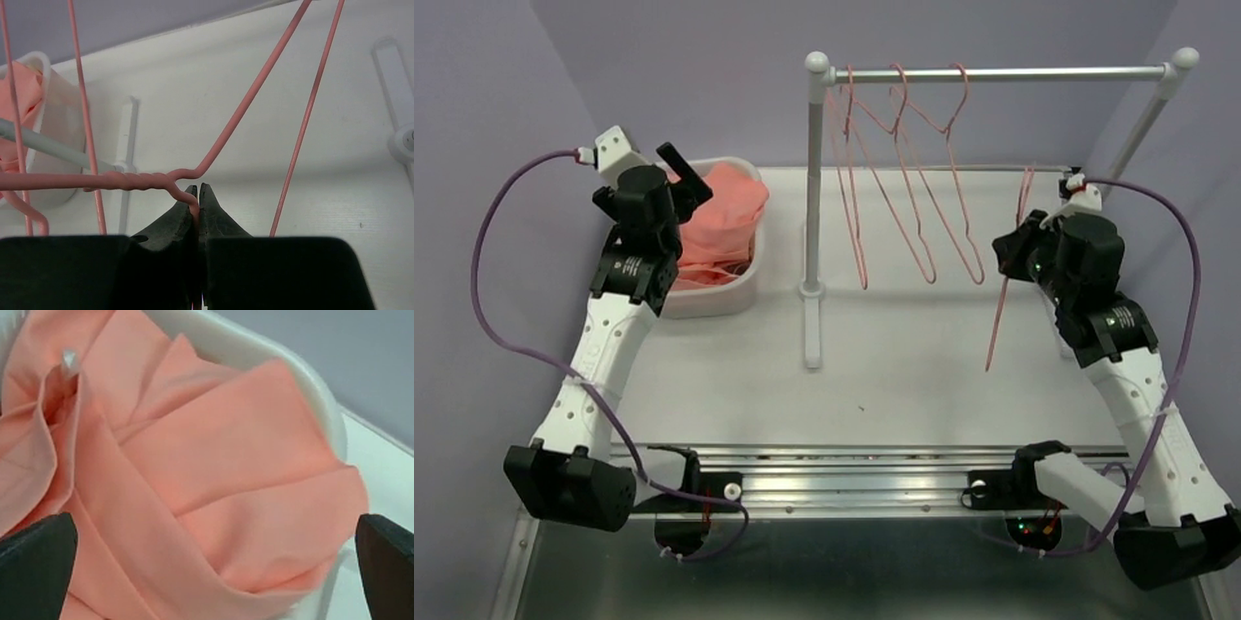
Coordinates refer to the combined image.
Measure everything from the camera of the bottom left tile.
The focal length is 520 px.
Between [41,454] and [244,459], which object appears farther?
[244,459]

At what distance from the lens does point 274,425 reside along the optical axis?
0.392 m

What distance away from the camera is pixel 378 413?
63.3 centimetres

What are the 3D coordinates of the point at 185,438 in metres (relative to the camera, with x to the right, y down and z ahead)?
(-0.015, -0.019, 0.367)

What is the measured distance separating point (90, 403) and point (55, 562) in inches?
9.68

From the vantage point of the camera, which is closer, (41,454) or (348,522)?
(41,454)

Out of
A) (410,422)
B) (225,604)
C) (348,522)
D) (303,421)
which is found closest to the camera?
(225,604)

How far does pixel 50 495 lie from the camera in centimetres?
31.5

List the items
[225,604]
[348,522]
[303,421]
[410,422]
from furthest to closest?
[410,422] > [303,421] > [348,522] > [225,604]

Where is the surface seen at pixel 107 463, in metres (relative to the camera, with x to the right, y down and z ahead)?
(-0.066, -0.001, 0.350)

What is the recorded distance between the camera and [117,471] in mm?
348

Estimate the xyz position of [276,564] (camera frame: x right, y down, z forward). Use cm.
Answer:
(4.6, 6.5, 33.5)

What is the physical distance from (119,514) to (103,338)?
147mm

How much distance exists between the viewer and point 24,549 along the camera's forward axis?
0.119 meters

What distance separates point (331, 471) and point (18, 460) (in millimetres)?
217

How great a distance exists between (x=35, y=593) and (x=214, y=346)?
35.0cm

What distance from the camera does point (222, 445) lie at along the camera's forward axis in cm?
37.6

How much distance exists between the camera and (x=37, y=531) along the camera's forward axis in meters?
0.128

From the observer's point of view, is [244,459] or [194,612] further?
[244,459]

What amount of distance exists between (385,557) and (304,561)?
22.3 centimetres

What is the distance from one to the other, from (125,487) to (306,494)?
127mm

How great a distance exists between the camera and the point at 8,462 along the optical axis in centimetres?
33.6

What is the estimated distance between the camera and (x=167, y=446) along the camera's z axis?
36.1 centimetres
